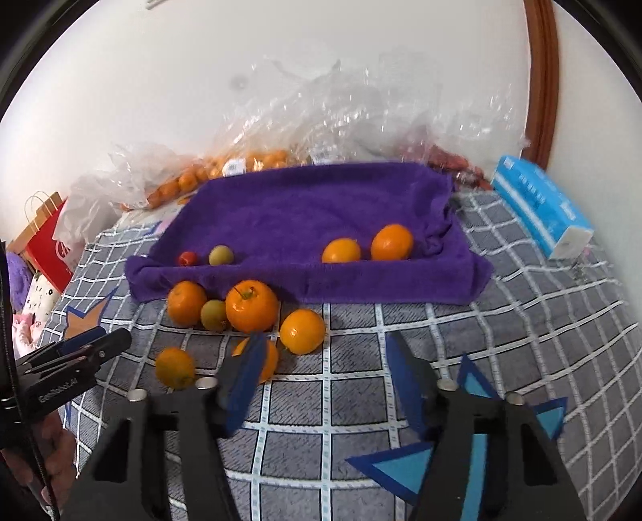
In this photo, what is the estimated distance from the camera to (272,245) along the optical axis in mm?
261

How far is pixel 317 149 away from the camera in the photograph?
0.341 metres

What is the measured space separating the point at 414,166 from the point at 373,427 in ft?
1.038

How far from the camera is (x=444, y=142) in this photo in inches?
14.24

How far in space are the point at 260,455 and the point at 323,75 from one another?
0.525 meters

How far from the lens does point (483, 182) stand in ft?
1.052

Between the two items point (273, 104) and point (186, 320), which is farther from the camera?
point (273, 104)

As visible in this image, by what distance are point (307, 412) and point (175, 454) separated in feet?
0.343

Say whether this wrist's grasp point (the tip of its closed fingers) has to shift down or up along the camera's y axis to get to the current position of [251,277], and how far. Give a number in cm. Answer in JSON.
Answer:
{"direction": "up", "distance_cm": 3.3}

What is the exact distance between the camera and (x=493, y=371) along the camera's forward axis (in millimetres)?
141

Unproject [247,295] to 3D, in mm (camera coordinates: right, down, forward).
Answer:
(-57, 17, 175)

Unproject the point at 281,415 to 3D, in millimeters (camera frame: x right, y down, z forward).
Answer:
(-29, 95, 143)

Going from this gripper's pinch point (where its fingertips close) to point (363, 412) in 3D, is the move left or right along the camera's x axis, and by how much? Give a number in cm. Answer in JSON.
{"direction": "right", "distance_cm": 2.3}

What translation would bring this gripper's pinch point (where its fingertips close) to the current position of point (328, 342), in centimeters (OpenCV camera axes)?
(0.1, 1.6, 5.3)

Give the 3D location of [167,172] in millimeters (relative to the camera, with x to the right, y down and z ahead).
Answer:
(-287, -182, 356)

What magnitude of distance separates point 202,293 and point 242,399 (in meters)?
0.150

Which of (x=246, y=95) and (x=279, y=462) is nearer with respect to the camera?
(x=279, y=462)

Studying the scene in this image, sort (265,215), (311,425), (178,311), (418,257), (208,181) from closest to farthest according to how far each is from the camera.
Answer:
(311,425) → (178,311) → (418,257) → (265,215) → (208,181)

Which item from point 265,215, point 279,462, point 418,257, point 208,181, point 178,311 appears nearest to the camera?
point 279,462

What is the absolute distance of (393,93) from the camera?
0.918 ft

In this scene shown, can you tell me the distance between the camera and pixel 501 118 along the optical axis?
285mm

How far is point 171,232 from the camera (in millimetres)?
260

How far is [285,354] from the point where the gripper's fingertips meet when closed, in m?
0.062

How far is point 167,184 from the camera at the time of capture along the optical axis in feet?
1.285

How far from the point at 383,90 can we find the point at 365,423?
0.397 metres

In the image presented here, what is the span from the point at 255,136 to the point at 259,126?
0.020 metres

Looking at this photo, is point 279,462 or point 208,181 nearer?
point 279,462
